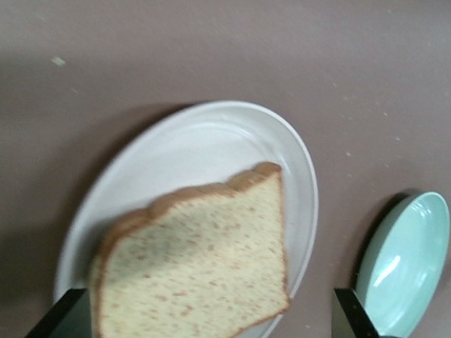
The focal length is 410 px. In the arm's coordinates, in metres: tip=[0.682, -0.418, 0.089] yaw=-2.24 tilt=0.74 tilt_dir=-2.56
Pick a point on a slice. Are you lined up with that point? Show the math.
Slice: pixel (197, 280)
Spot straight below the gripper: (120, 223)
Error right in the picture ~ 0.045 m
Error up in the picture ~ -0.056 m
Picture right, in the arm's axes = (cos(yaw), sin(yaw)) = (cos(-2.24), sin(-2.24)) = (-0.620, -0.784)
Picture up, in the arm's axes = (-sin(yaw), cos(yaw)) = (0.784, -0.620)
Move = error right * picture right + error up * picture up = 0.045 * (-0.620, -0.784) + (-0.056) * (0.784, -0.620) = (-0.072, -0.001) m
New position = tip + move = (0.682, -0.418) + (-0.072, -0.001) = (0.610, -0.419) m
Distance to move = sqrt((-0.072)**2 + (-0.001)**2) = 0.072 m
Lined up (within 0.02 m)? 0.072 >= 0.02, so no
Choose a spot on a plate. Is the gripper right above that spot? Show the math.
Plate: pixel (182, 148)
Spot straight below the gripper: (120, 223)
Error right in the picture ~ 0.050 m
Error up in the picture ~ 0.030 m
Picture right, in the arm's axes = (cos(yaw), sin(yaw)) = (cos(-2.24), sin(-2.24)) = (-0.620, -0.784)
Picture up, in the arm's axes = (-sin(yaw), cos(yaw)) = (0.784, -0.620)
Move = error right * picture right + error up * picture up = 0.050 * (-0.620, -0.784) + 0.030 * (0.784, -0.620) = (-0.007, -0.058) m
New position = tip + move = (0.682, -0.418) + (-0.007, -0.058) = (0.675, -0.476) m
Distance to move = sqrt((-0.007)**2 + (-0.058)**2) = 0.058 m
Lined up (within 0.02 m)? 0.058 >= 0.02, so no
